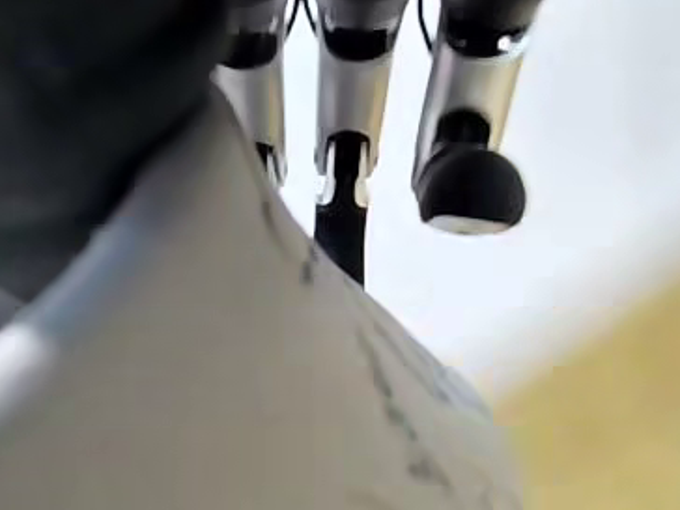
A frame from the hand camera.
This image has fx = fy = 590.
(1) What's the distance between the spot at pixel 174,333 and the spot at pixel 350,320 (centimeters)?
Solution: 3.0 centimeters.
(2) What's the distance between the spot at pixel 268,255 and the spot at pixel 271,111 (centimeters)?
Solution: 7.6 centimeters.
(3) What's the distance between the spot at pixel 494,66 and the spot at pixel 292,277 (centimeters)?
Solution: 6.7 centimeters.
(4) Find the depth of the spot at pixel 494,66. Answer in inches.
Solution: 4.6 inches.
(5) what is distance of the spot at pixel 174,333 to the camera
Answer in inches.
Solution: 2.3 inches.
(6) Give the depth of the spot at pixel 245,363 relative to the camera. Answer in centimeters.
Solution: 6.4 centimeters.
